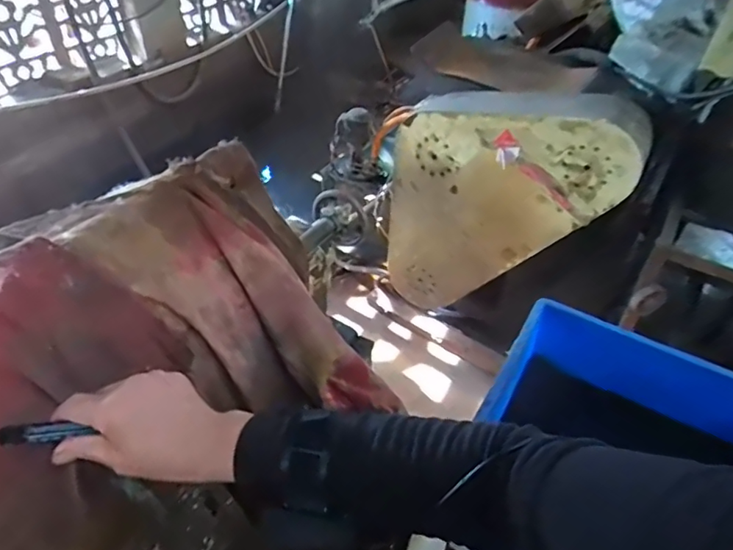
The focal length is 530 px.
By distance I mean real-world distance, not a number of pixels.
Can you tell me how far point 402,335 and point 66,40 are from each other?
6.068ft

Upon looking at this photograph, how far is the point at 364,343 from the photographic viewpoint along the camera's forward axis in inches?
37.30

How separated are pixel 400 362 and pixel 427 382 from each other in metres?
0.145

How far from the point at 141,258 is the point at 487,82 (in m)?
1.250

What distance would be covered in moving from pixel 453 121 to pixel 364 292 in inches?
34.47

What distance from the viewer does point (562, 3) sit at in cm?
184.0

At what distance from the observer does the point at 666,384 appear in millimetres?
883

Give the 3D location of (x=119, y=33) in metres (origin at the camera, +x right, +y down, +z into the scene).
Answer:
(-1.096, -1.071, 2.336)

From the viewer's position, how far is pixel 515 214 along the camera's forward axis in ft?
4.549

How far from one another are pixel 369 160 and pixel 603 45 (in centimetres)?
96.9

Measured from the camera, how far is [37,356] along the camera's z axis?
0.429 meters

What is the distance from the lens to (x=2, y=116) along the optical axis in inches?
72.33

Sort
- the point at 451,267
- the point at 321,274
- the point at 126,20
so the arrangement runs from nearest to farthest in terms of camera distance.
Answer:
the point at 321,274
the point at 451,267
the point at 126,20

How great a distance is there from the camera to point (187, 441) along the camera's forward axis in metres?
0.389

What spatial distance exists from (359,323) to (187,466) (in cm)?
158.6

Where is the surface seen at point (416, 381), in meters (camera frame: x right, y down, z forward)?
(0.167, 0.358, 1.761)

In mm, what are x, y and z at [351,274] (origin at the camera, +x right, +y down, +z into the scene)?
(-60, -1, 2142)

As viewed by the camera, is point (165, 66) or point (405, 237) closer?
point (405, 237)

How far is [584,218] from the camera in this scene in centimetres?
129.7

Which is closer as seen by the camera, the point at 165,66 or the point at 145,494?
the point at 145,494

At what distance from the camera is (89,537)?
0.452 metres

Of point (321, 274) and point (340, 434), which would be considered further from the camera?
point (321, 274)

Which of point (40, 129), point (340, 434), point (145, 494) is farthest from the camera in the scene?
point (40, 129)
